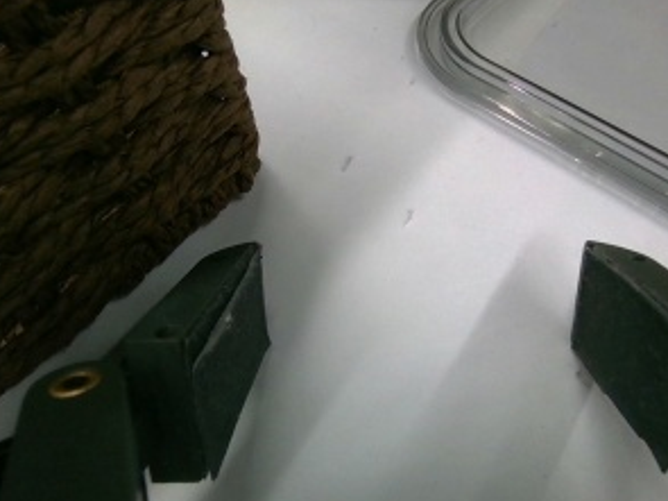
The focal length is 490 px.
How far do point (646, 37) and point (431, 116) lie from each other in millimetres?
78

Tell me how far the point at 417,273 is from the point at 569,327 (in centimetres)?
3.4

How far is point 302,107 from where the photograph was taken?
0.446 ft

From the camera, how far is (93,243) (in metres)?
0.094

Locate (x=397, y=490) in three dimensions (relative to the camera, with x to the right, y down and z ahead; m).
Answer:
(0.012, 0.044, 0.089)

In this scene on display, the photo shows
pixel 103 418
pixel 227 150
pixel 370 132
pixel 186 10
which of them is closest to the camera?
pixel 103 418

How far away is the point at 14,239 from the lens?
8.3 cm

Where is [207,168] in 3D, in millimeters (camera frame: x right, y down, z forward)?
(-26, -17, 106)

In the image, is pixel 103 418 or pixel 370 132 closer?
pixel 103 418

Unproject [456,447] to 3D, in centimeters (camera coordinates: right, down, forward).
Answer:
(2.3, 3.7, 9.2)

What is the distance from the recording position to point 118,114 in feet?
0.274

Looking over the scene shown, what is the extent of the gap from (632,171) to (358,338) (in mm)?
83

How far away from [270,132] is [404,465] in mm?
88

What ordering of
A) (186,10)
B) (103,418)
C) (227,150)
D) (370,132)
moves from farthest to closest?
(370,132) > (227,150) > (186,10) > (103,418)

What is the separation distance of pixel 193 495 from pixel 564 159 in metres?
0.113

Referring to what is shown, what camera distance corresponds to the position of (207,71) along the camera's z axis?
0.301ft

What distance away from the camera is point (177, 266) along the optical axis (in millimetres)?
113

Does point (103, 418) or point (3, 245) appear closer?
point (103, 418)

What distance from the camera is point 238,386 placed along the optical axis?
0.079 m

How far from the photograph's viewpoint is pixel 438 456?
0.298 feet

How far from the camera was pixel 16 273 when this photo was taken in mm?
86

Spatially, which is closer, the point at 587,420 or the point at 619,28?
the point at 587,420

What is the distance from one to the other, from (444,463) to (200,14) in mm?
90
